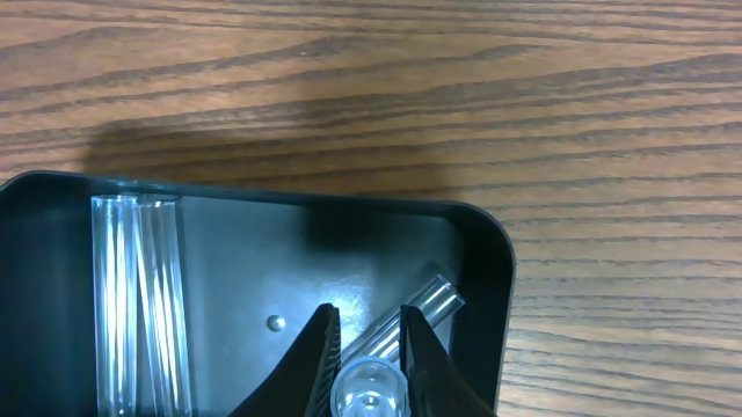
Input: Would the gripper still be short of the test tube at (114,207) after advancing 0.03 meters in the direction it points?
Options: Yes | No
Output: Yes
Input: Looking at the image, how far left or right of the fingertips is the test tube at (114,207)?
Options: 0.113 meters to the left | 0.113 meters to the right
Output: 0.113 meters to the left
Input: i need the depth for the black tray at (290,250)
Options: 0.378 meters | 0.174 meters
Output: 0.174 meters
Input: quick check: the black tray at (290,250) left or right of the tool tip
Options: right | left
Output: left
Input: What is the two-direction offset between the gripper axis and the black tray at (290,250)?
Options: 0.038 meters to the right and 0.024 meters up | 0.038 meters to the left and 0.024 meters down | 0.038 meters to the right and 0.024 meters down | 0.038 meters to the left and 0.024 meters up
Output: 0.038 meters to the left and 0.024 meters down
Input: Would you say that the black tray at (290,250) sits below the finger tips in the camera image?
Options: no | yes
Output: no
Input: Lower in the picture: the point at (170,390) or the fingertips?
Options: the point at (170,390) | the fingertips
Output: the point at (170,390)
